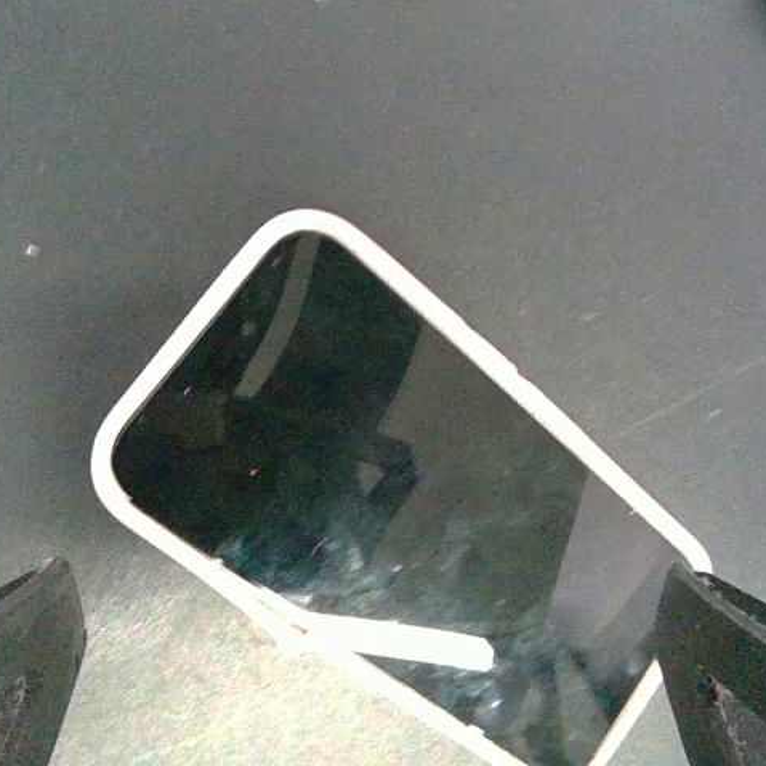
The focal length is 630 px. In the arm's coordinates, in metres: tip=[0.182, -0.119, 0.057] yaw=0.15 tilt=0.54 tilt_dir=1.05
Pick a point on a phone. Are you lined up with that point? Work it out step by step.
Phone: pixel (326, 446)
Spot straight below the gripper: (298, 529)
Gap right in the picture ≈ 0.006 m
Gap up in the picture ≈ 0.018 m
Picture right, in the arm's axes = (cos(yaw), sin(yaw)) = (cos(0.15), sin(0.15)) = (0.989, 0.149)
Picture up, in the arm's axes = (-sin(yaw), cos(yaw)) = (-0.149, 0.989)
Move = gap right × picture right + gap up × picture up = 0.006 × (0.989, 0.149) + 0.018 × (-0.149, 0.989) = (0.003, 0.019) m
New position = tip + move = (0.182, -0.119) + (0.003, 0.019) = (0.185, -0.100) m
Length of the move = √(0.003² + 0.019²) = 0.019 m
Lined up (within 0.02 m)? 0.019 < 0.02, so yes
